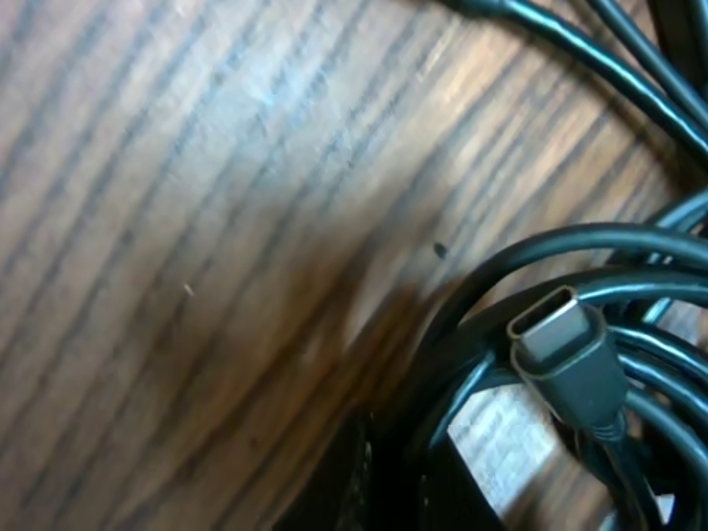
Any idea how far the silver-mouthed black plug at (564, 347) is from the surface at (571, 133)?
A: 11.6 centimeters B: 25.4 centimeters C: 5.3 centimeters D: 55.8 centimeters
C: 5.3 centimeters
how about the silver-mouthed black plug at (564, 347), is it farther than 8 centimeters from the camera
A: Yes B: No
B: No
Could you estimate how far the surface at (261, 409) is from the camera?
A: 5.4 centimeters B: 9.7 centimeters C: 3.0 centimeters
B: 9.7 centimeters
